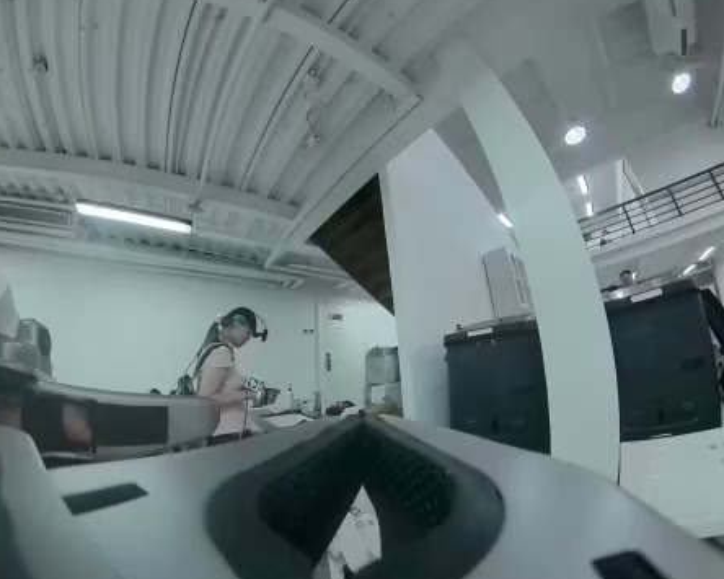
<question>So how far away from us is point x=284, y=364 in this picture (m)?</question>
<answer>roughly 3.56 meters</answer>
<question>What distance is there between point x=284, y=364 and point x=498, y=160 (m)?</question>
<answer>roughly 3.62 meters</answer>
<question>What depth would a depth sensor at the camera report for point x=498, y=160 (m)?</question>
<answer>roughly 0.84 meters</answer>
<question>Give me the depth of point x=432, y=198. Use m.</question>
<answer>roughly 2.10 meters</answer>
